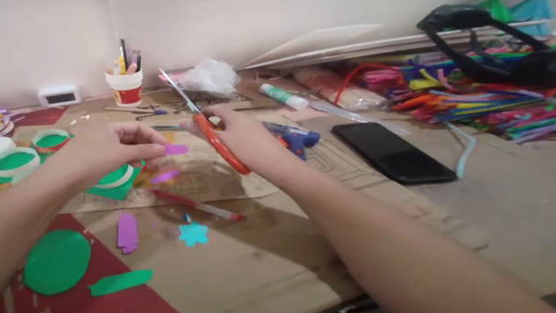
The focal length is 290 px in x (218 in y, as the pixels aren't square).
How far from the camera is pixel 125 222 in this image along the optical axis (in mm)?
309

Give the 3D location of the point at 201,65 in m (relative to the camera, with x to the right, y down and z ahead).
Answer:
(-0.136, -0.230, 0.521)

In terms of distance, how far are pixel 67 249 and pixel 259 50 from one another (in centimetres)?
63.1

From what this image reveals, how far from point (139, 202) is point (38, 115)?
1.203 ft

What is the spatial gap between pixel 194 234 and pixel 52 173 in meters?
0.179

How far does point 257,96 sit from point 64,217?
47.9 cm

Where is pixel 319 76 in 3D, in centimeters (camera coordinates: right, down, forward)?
(9.3, -24.5, 71.6)

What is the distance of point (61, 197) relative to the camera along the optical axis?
203mm

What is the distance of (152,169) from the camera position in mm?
388

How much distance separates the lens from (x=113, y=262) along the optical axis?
27.3 cm

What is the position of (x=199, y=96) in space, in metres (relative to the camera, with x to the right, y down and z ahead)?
(-0.149, -0.159, 0.556)

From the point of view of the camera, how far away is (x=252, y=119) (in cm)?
33.6

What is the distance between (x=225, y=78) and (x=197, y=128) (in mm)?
289

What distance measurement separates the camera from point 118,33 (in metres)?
0.419

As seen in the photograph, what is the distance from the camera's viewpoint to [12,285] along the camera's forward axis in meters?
0.227

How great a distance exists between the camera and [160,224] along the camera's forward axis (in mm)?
320

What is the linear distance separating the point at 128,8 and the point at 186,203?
0.429m

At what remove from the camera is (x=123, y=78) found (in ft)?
1.488
